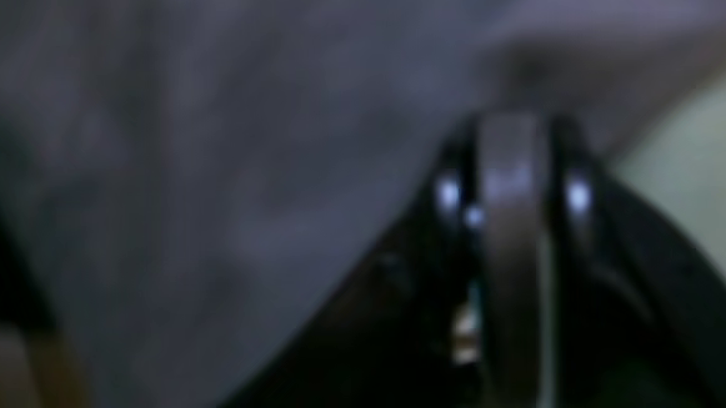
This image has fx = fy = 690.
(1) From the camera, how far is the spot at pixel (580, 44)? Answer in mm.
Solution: 130mm
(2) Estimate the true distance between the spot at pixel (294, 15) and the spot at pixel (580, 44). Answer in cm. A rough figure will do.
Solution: 8cm
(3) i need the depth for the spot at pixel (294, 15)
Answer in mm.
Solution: 183mm
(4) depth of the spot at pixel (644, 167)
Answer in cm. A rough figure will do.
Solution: 12cm
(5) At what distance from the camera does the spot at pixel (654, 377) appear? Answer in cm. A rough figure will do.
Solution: 7cm
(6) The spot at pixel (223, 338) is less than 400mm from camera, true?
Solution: Yes
